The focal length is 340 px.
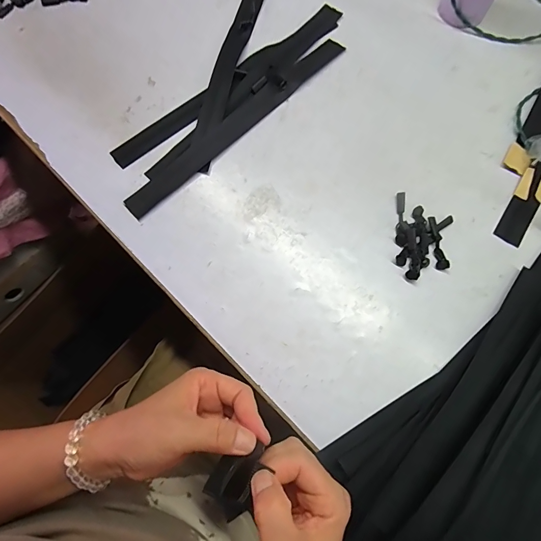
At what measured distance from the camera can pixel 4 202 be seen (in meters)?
0.60

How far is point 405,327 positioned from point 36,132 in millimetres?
498

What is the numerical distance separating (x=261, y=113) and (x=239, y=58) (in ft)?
0.28

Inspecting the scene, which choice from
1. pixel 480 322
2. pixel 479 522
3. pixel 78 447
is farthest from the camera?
pixel 480 322

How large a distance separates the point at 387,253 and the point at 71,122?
417 millimetres

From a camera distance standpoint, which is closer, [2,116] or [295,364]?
[295,364]

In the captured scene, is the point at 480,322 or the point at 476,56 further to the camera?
the point at 476,56

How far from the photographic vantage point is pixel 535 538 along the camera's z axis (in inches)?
12.12

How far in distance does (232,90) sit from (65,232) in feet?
1.62

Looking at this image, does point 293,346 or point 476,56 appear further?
point 476,56

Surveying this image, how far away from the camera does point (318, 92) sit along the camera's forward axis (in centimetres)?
45.0

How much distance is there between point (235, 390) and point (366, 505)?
0.17 m

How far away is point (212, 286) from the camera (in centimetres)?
37.9

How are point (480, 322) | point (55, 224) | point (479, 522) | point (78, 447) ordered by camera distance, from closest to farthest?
point (78, 447)
point (479, 522)
point (480, 322)
point (55, 224)

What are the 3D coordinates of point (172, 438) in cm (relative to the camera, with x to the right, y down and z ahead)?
(-6.7, 11.6, 23.8)

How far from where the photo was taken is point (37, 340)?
0.83 meters

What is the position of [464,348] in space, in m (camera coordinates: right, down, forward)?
(0.201, 0.080, 0.357)

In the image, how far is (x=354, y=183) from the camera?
41.7cm

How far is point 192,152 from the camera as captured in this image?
0.42 m

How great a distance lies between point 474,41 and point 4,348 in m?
1.02

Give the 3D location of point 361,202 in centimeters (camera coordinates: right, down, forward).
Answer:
(10.9, -8.1, 40.9)

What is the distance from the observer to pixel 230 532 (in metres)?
0.32

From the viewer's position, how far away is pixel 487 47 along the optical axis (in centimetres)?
46.4
